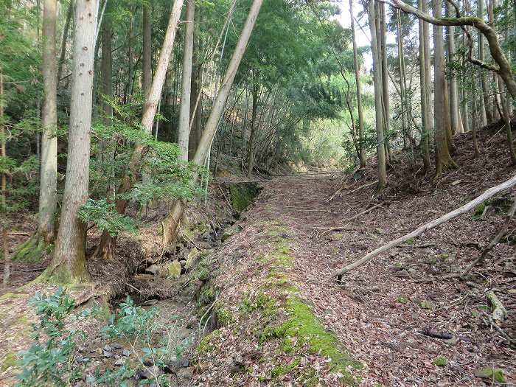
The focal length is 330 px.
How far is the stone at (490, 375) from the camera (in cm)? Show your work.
Opposite edges: (475, 372), (506, 378)
Actual size: about 26.0 cm
Size in the image = sqrt((506 - 475)^2 + (378 - 372)^2) = 32 px
Distance from the camera = focal length * actual size / size in the image = 330 * 26.0 / 32 = 268.1 cm
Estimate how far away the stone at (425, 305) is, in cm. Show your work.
Opposite edges: (418, 304), (434, 305)
Actual size: about 20.1 cm
Size in the image = sqrt((434 - 418)^2 + (305 - 304)^2) = 16 px
Distance from the camera = focal length * actual size / size in the image = 330 * 20.1 / 16 = 414.6 cm
